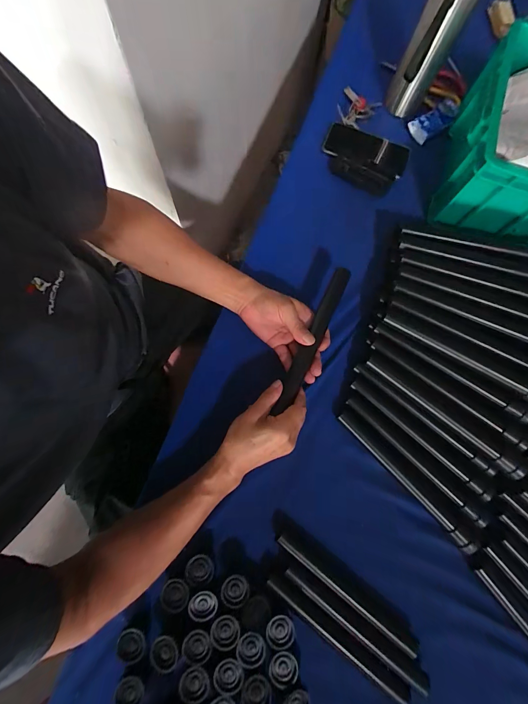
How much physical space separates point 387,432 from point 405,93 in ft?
2.035

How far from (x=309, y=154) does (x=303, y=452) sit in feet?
1.758

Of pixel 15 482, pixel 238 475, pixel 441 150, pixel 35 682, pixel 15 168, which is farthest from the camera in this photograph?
pixel 441 150

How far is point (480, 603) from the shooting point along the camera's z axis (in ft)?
1.285

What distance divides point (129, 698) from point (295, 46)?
1.542m

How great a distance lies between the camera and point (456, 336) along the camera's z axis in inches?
16.58

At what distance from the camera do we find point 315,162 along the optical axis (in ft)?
1.785

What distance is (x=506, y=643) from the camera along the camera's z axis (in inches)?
14.74

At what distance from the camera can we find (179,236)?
399 millimetres

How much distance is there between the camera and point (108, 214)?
36.2 centimetres

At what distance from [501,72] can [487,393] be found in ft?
1.667

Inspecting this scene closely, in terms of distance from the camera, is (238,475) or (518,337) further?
(518,337)

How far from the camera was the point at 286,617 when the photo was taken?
361 millimetres

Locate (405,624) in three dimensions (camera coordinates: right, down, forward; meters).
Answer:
(0.185, 0.355, 0.379)

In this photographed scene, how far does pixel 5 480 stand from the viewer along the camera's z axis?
0.775 ft

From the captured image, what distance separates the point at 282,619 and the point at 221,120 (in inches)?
42.75

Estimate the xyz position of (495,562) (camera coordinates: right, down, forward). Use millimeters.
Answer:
(314, 286, 395)

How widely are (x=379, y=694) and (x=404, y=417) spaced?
1.080ft

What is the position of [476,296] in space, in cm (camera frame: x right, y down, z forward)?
(31.8, -8.2, 43.3)

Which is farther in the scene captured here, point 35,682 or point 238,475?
point 35,682

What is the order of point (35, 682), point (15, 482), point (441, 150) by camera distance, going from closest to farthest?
point (15, 482), point (35, 682), point (441, 150)

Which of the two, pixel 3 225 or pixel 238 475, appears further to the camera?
pixel 238 475

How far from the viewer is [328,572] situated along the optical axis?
15.04 inches
